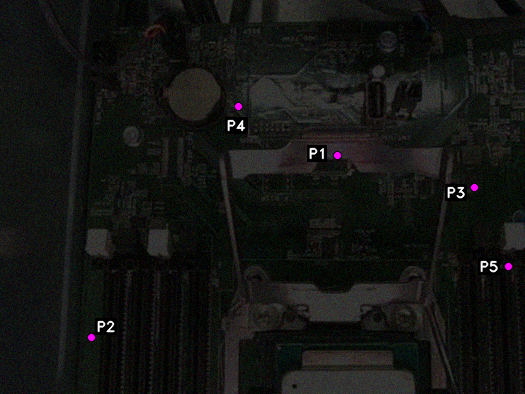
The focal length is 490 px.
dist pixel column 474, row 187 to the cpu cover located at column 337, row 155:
70 mm
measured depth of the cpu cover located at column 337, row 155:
127 mm
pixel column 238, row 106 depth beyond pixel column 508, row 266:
26 mm
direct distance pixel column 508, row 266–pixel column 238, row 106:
111 mm
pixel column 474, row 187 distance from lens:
168 mm
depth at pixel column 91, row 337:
177 mm
